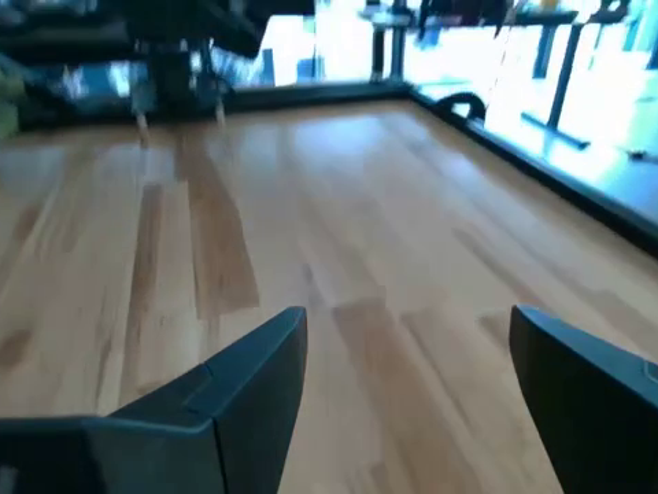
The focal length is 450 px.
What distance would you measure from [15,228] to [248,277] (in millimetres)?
215

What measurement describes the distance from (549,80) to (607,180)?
1.516 meters

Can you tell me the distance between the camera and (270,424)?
0.260ft

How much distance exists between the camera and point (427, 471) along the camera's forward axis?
196mm

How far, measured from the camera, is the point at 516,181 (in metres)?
0.447

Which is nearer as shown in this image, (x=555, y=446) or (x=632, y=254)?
(x=555, y=446)

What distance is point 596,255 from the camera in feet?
1.091

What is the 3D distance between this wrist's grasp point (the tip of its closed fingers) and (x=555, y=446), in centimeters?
4.1

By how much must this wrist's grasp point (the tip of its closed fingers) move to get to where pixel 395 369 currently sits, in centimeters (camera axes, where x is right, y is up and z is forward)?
(1.8, -5.0, 13.8)

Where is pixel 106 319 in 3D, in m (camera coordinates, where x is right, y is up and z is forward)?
(-0.139, -0.045, 0.290)

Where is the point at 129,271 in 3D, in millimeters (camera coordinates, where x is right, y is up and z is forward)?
(-143, -17, 332)

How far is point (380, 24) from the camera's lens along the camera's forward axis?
8.370 feet

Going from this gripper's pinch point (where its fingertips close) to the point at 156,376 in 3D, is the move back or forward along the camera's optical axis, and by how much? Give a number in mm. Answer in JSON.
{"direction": "forward", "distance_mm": 141}

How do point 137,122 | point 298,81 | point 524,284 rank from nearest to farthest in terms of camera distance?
point 524,284 → point 137,122 → point 298,81

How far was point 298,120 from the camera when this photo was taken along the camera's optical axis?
620 mm

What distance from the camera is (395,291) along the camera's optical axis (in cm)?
30.3

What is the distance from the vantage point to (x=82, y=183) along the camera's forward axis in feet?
1.501

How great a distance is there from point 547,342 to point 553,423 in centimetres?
1.6

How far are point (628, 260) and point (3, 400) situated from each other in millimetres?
416

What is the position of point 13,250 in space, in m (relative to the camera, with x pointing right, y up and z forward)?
(-0.241, -0.003, 0.358)

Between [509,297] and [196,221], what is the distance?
26.0 centimetres

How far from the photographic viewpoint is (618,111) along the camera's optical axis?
302.2 centimetres

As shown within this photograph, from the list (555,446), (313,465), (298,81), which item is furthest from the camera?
(298,81)

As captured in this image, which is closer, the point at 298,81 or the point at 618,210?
the point at 618,210

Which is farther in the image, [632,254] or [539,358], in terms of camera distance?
[632,254]

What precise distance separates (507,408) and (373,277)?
0.420ft

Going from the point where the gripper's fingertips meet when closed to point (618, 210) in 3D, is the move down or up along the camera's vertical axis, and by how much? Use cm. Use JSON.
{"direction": "up", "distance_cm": 5.2}
